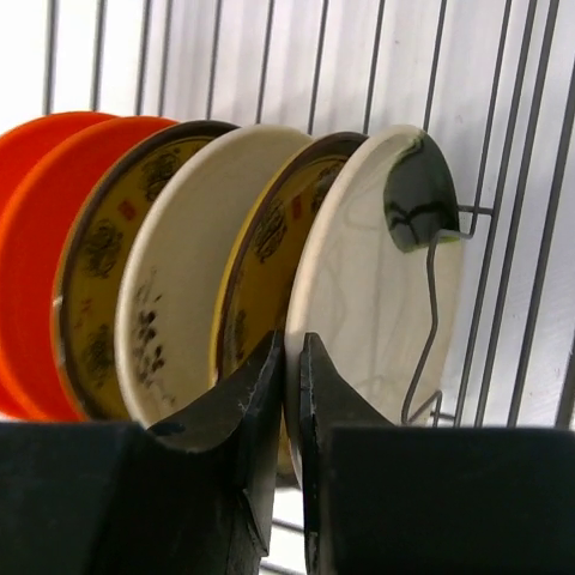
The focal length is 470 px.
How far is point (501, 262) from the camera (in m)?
0.250
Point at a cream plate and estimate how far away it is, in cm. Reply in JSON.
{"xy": [189, 228], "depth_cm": 16.7}
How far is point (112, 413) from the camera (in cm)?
18.2
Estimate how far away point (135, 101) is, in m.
0.297
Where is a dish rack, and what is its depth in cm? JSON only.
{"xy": [496, 80], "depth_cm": 24.0}
